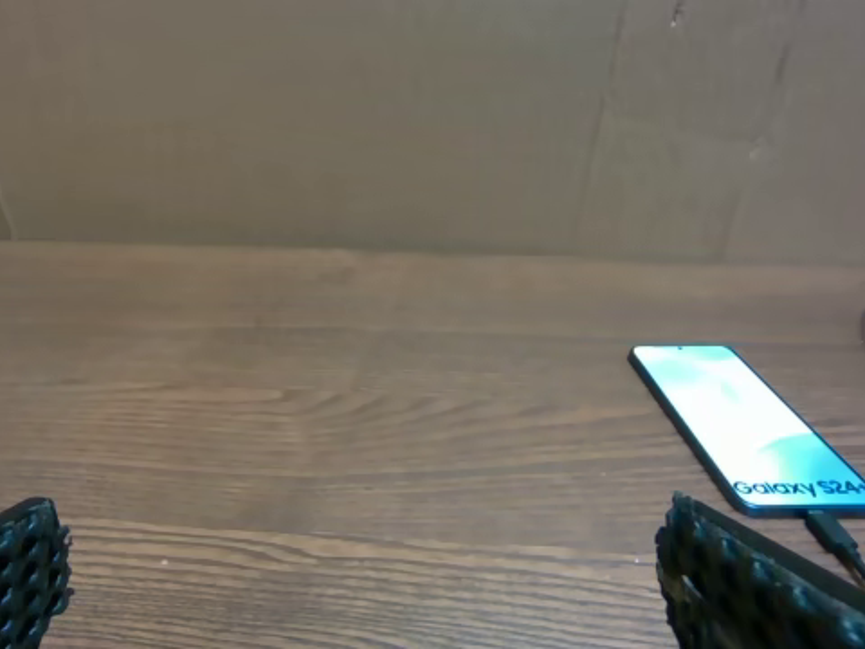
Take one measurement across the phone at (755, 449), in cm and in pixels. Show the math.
Physical span ~ 15.0 cm
Endpoints: (653, 346), (816, 510)
Span in the image = sqrt((816 - 653)**2 + (510 - 346)**2) = 231 px
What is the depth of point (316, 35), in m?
0.533
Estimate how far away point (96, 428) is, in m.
0.376
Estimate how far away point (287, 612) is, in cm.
26.4
